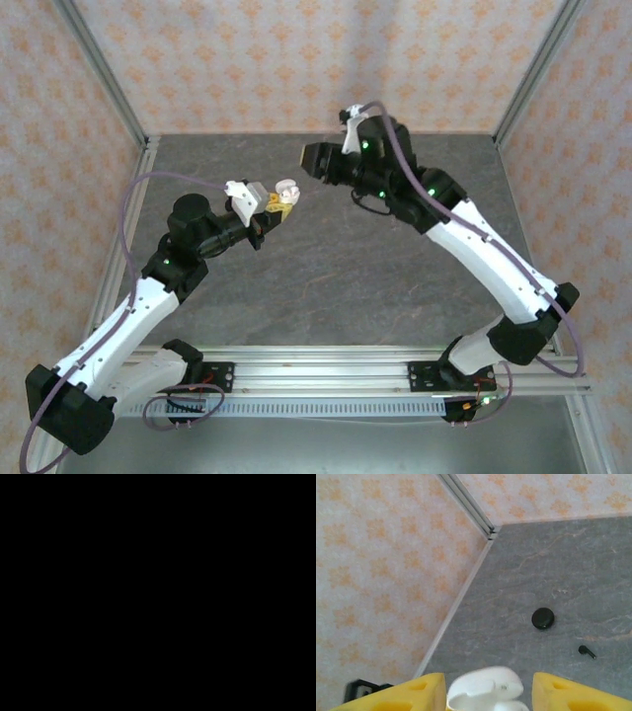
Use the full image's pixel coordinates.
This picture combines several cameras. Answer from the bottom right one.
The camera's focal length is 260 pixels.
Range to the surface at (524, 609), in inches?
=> ~23.5 inches
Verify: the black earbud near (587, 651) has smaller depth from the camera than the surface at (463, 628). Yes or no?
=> yes
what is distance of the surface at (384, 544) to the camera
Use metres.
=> ~0.665 metres
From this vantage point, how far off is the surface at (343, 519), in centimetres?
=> ~59.3 centimetres
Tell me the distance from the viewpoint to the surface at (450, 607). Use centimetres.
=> ~84.2 centimetres
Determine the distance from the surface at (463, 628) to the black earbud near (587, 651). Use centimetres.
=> ~32.9 centimetres
